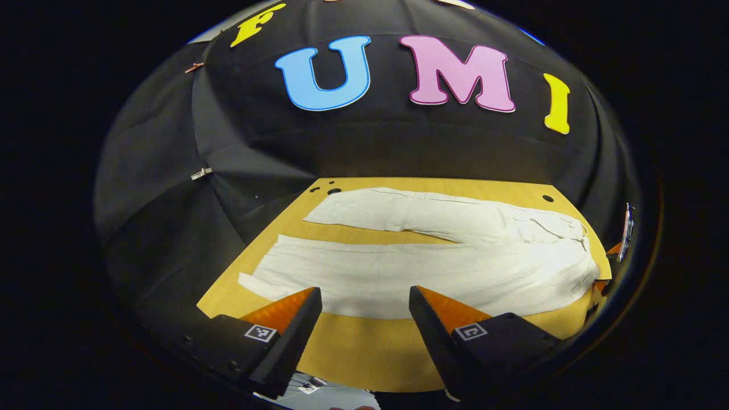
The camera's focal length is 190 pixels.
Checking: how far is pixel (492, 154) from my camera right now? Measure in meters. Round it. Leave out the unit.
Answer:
0.49
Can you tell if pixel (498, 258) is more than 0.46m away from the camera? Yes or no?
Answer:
no
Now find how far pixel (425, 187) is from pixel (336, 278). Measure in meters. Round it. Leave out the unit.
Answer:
0.46
